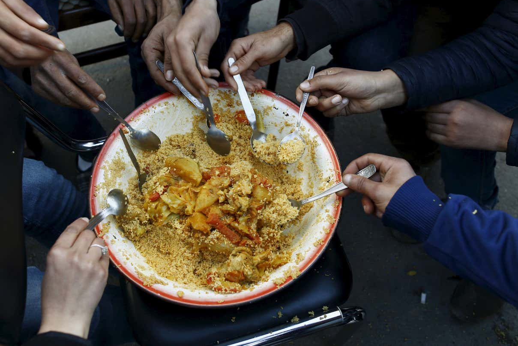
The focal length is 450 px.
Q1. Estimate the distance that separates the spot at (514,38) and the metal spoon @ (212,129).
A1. They're about 565 millimetres apart.

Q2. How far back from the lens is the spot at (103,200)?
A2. 732 millimetres.

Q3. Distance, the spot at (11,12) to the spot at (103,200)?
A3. roughly 320 millimetres

